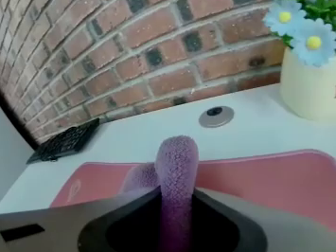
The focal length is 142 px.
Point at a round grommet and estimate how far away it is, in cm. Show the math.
Position in the image: (216, 118)
Edges: (200, 116), (233, 116)
Apparent size = 233 - 200 = 33 px
Real size: about 5.5 cm
Distance from the camera = focal length * real size / apparent size = 142 * 5.5 / 33 = 23.7 cm
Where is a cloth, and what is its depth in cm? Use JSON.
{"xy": [175, 180], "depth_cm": 9.2}
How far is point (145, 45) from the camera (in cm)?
27.0
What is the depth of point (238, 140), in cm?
16.9
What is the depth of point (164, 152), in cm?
10.3
